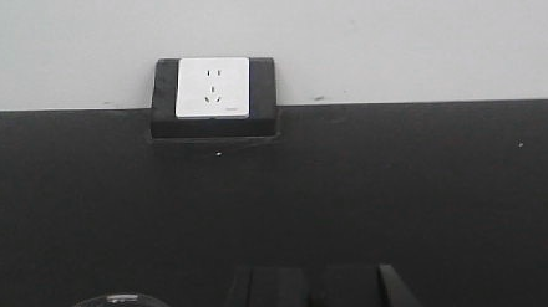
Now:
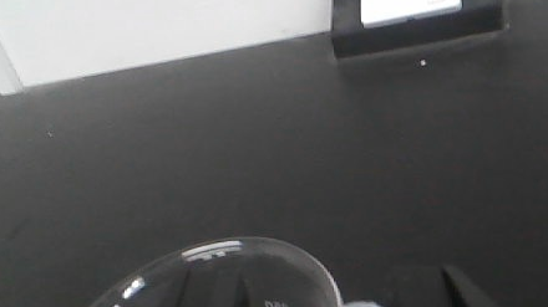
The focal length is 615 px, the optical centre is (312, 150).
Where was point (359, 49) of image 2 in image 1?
[171, 133]
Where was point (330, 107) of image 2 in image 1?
[147, 180]
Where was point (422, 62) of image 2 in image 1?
[218, 153]
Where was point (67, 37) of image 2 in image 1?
out of view
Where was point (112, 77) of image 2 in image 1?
out of view
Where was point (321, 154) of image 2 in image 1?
[140, 219]
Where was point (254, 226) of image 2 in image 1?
[89, 272]
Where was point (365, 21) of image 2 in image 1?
[178, 114]
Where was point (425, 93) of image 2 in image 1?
[218, 179]
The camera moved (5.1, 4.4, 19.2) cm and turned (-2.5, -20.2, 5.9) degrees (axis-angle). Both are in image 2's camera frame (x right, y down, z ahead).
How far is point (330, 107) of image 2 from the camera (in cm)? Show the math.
Match in image 1: (147, 180)
Lens distortion: small
Without the rotation = (147, 180) rotated by (2.5, 20.2, -5.9) degrees = (370, 158)
Shift in y = 158 - 107 = 51 px
Pixels from centre = 158 - 150 = 8 px
Depth = (focal length · move down - pixels from centre · move ahead) / shift = (615 · 4.4 - 8 · 19.2) / 51 = (2706 - 153.6) / 51 = 2552.4 / 51 = 50.0 cm
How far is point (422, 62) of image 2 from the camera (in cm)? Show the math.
Match in image 1: (218, 153)
Lens distortion: small
Without the rotation = (218, 153) rotated by (2.5, 20.2, -5.9) degrees = (436, 124)
Shift in y = 124 - 62 = 62 px
Pixels from centre = 124 - 150 = -26 px
Depth = (focal length · move down - pixels from centre · move ahead) / shift = (615 · 4.4 - (-26) · 19.2) / 62 = (2706 - (-499.2)) / 62 = 3205.2 / 62 = 51.7 cm
